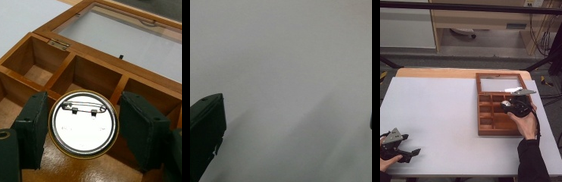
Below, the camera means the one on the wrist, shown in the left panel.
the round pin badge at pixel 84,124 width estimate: 3.6 centimetres
